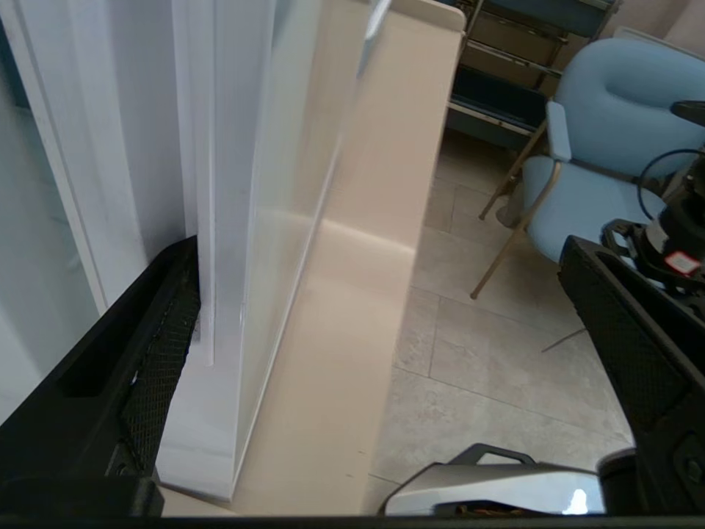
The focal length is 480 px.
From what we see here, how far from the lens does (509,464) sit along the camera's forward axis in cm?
112.0

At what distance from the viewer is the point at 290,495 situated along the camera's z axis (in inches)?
11.65

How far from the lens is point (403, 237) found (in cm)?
47.3

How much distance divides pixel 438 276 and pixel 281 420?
1.467m

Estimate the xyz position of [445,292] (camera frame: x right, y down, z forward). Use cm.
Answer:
(33.0, 9.7, 170.4)

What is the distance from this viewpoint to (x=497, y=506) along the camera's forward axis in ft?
3.244

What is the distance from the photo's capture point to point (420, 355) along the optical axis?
149.8 cm

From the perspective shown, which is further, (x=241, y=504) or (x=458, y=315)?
(x=458, y=315)

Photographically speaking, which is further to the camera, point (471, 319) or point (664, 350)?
point (471, 319)

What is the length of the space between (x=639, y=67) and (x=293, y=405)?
64.81 inches

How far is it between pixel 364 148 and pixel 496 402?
115.3 centimetres

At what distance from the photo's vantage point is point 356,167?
534 mm

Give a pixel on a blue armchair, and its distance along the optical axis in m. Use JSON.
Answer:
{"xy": [609, 132], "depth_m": 1.589}

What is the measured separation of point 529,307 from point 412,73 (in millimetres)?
1274

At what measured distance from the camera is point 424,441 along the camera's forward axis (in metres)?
1.319

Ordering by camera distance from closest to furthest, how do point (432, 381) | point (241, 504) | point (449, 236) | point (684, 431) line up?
point (684, 431) → point (241, 504) → point (432, 381) → point (449, 236)

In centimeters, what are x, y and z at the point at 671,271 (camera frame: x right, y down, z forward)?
(41.1, 0.9, 61.7)

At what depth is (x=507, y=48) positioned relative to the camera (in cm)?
214.0
